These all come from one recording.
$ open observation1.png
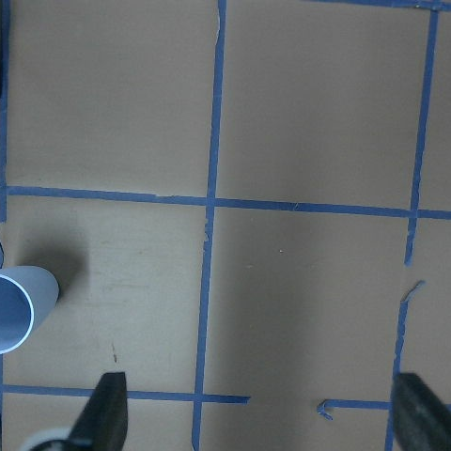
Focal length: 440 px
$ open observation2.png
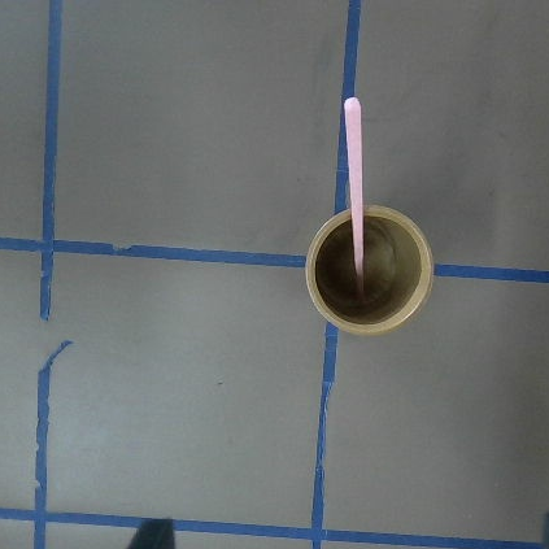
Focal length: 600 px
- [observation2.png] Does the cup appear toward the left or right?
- Right
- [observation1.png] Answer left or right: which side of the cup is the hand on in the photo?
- Right
